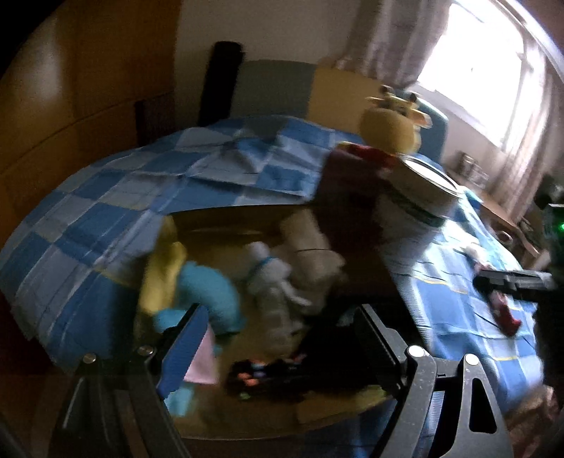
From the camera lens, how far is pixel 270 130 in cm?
67.5

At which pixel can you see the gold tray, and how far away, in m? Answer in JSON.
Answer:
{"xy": [323, 407], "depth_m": 0.171}

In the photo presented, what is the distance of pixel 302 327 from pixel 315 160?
1.691ft

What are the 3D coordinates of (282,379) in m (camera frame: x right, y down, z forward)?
(0.002, 0.117, 0.164)

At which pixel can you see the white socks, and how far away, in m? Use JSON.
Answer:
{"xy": [271, 278], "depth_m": 0.231}

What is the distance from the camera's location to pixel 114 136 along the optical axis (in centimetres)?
69.9

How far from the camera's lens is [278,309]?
22.7 centimetres

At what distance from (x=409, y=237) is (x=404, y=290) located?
3.24 inches

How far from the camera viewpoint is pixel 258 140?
636mm

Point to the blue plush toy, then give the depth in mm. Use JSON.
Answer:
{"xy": [208, 292], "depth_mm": 188}

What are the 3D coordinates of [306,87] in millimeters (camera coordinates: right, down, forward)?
(122, -732, 796)

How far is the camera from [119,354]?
0.17 m

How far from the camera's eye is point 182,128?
1187 mm

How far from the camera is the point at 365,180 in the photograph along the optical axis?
0.33 meters

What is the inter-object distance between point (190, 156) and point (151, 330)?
20.30 inches

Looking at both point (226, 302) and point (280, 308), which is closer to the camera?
point (226, 302)

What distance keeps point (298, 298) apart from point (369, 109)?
0.33 meters

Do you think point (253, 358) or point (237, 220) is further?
point (237, 220)

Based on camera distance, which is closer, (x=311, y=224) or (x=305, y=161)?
(x=311, y=224)

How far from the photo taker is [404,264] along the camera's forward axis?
1.020 ft
